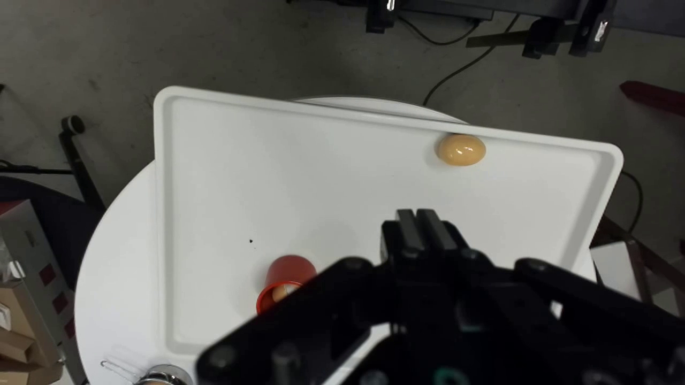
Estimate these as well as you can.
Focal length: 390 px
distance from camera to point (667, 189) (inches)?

About 58.3 in

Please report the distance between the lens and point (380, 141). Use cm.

About 57.6 cm

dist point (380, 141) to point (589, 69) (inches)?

About 44.9 in

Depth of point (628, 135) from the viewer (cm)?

About 141.3 cm

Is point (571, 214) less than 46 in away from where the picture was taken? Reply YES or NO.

YES

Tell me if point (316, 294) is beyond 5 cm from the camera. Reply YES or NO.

YES

